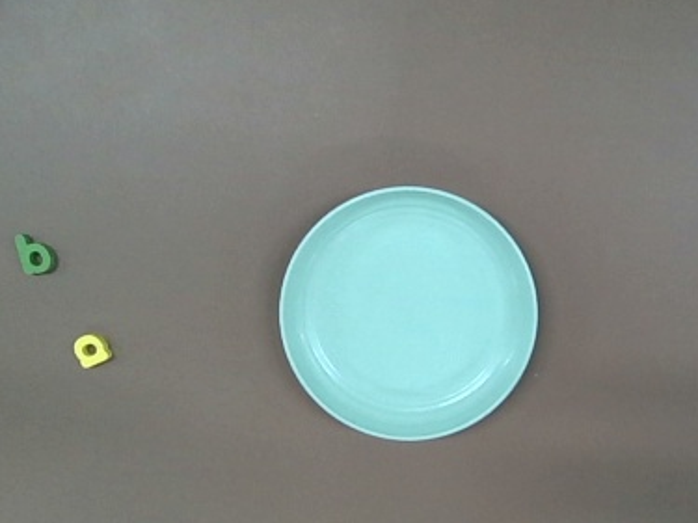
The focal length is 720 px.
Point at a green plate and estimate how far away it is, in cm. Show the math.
Pixel: (408, 311)
Edges: (280, 313), (536, 313)
Span in the image = 536 - 280 = 256 px
Real span ≈ 20.0 cm
Depth = focal length · real span / span in the image = 720 · 20.0 / 256 = 56.2 cm
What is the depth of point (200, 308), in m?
0.583
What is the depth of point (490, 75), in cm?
54.6
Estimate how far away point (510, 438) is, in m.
0.600
